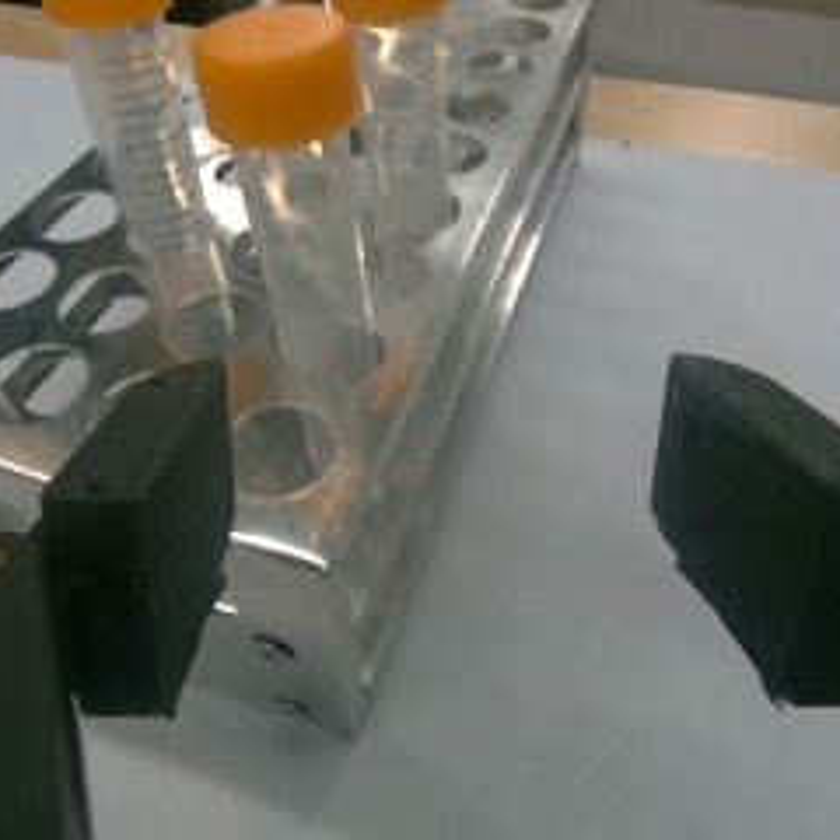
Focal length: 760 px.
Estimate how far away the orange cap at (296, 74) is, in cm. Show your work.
True span ≈ 1.9 cm
Edge pixels: (201, 86), (354, 67)
Apparent span = √((354 − 201)² + (86 − 67)²) = 154 px
Distance from the camera = focal length × true span ÷ apparent span = 760 × 1.9 ÷ 154 = 9.4 cm
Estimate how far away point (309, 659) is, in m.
0.138
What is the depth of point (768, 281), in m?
0.260
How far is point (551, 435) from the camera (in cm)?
21.7
